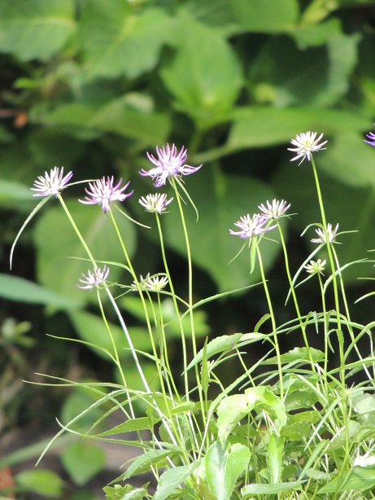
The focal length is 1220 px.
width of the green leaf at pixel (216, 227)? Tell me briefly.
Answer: Around 9.2 centimetres, I'd say.
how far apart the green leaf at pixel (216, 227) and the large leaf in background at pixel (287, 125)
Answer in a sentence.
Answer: It's about 10.5 centimetres.
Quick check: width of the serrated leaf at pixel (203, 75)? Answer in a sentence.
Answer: My estimate is 8.5 centimetres.
